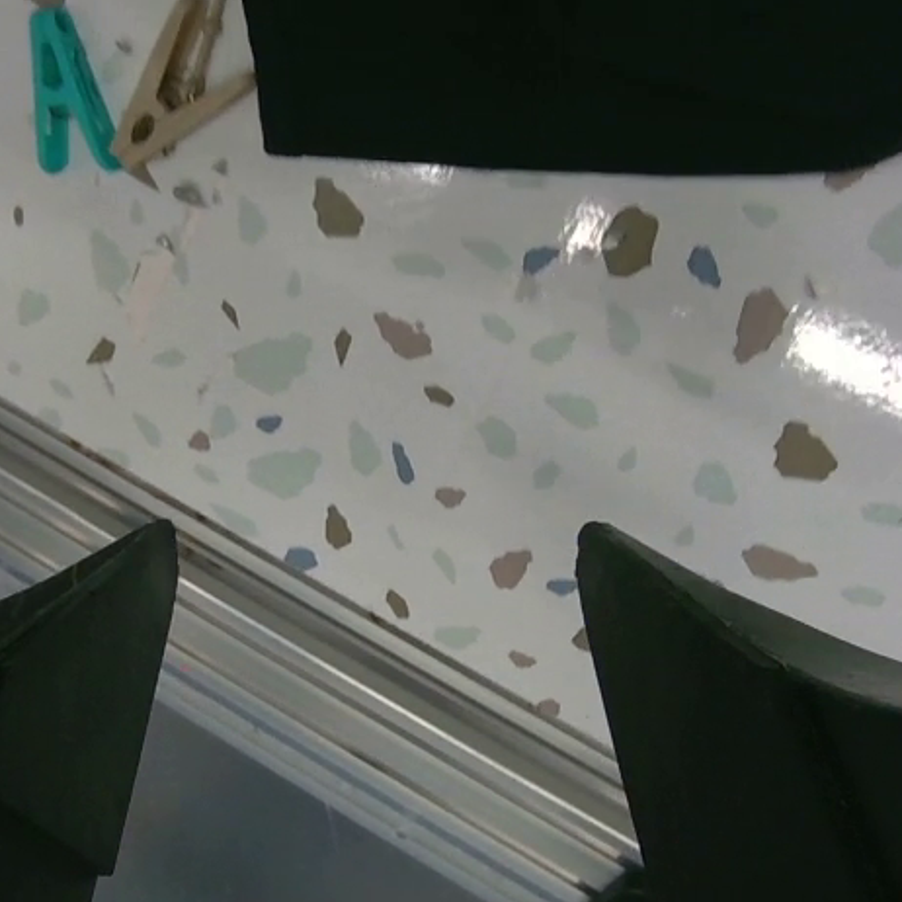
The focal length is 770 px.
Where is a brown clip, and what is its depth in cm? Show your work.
Position in the image: (174, 104)
Endpoints: (156, 41), (214, 117)
Size in the image = sqrt((214 - 156)**2 + (117 - 41)**2) = 96 px
Real size ~ 2.6 cm
Distance = focal length * real size / size in the image = 770 * 2.6 / 96 = 20.9 cm
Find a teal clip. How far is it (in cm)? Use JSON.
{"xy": [65, 86], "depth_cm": 23.9}
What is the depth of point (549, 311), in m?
0.224
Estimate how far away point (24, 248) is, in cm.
28.8
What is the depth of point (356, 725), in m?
0.343
